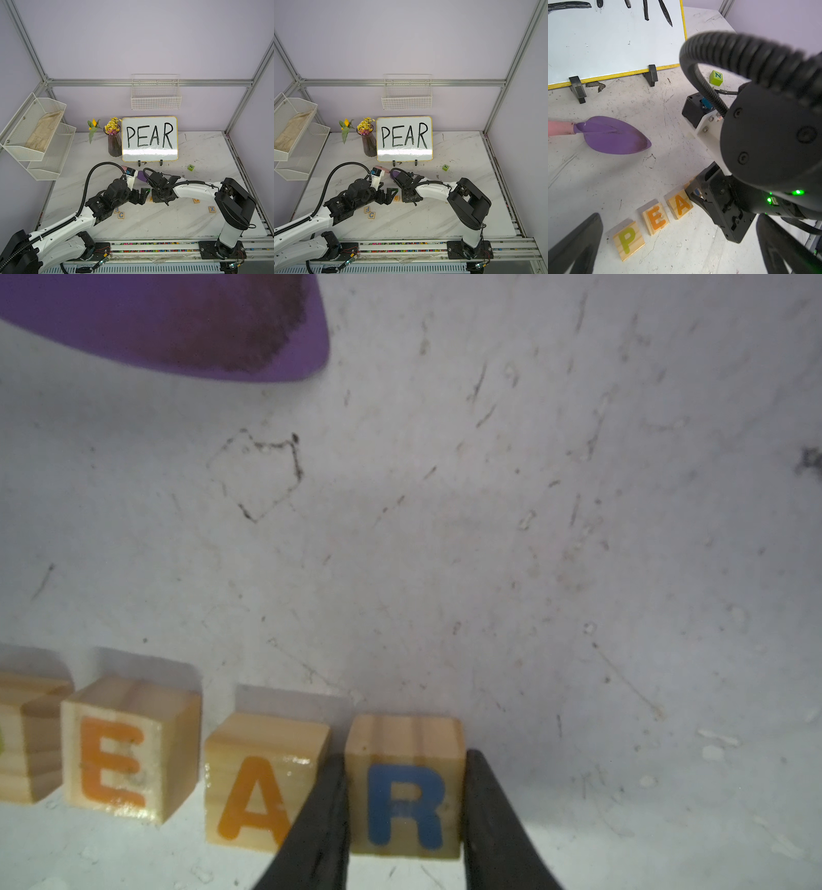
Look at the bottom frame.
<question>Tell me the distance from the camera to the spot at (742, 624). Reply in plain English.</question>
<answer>0.091m or so.</answer>
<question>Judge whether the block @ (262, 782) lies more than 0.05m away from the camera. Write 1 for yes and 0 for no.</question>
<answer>1</answer>
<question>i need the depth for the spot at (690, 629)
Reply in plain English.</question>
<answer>I'd say 0.092m.</answer>
